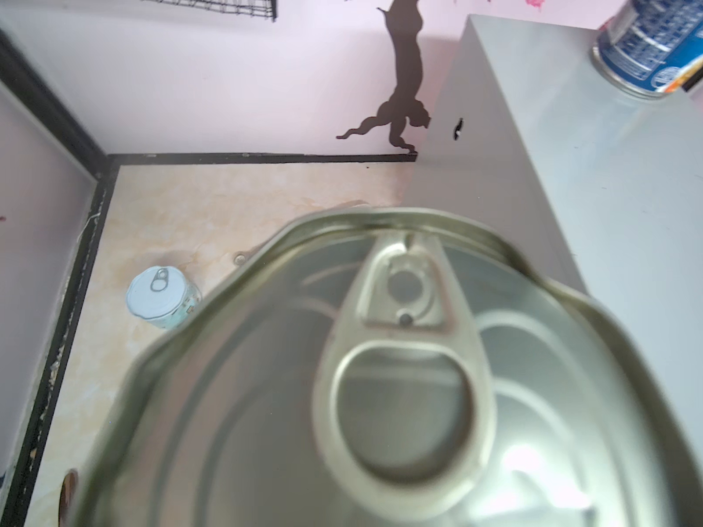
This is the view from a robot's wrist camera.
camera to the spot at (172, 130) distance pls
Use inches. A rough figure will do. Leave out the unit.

23

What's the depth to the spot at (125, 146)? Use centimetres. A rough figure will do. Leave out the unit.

59

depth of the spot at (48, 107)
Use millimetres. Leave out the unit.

492

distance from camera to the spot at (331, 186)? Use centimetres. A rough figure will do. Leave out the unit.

61

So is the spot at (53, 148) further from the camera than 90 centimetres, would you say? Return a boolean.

false

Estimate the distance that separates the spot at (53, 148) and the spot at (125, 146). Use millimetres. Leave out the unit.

97

